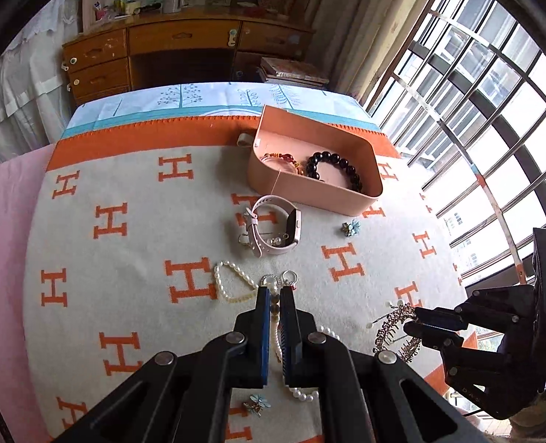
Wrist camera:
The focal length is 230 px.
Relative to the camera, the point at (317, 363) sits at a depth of 7 cm.
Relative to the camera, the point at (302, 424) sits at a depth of 16 cm.
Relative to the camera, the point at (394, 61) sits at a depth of 68 cm.
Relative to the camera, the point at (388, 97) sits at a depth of 85 cm.
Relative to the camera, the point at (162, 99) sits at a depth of 34 cm.
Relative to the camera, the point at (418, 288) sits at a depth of 27 cm.
